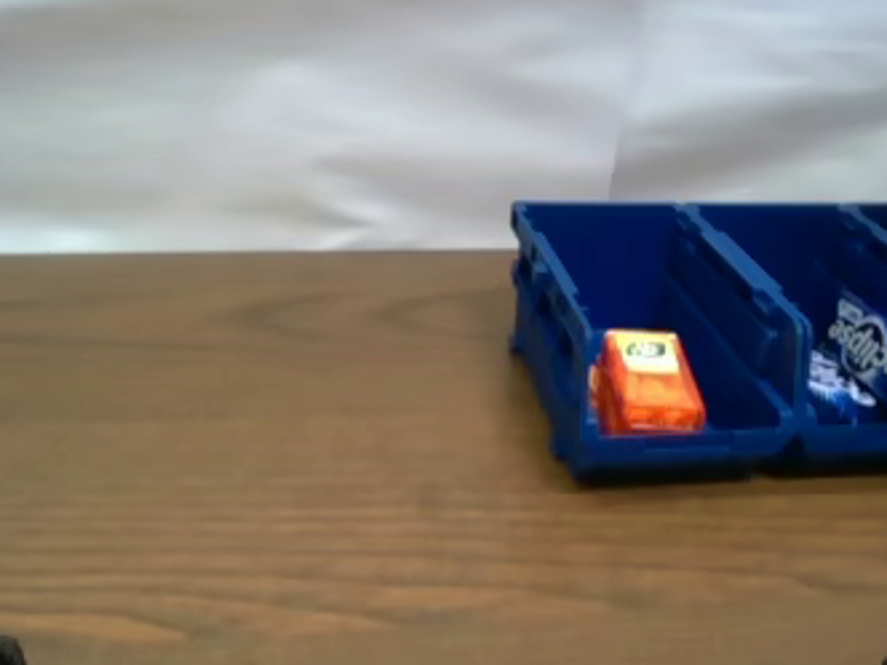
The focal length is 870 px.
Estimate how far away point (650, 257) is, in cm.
48.7
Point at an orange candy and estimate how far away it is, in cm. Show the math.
Location: (645, 391)
Edge pixels: (591, 383), (693, 383)
Apparent size = 693 - 591 = 102 px
Physical size ≈ 4.5 cm
Depth = focal length * physical size / apparent size = 870 * 4.5 / 102 = 38.4 cm
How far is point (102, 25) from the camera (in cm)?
51.5
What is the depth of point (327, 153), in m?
0.568
